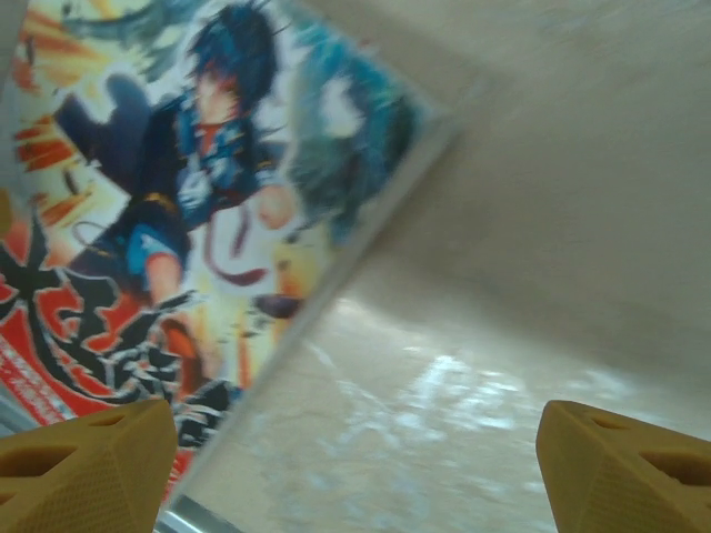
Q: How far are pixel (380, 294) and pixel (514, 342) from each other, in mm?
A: 42
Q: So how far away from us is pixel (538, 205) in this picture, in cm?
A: 11.7
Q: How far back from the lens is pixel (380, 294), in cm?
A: 13.8
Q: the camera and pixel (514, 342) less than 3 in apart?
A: No
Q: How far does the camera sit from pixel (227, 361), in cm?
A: 14.4
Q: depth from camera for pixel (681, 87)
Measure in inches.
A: 4.0
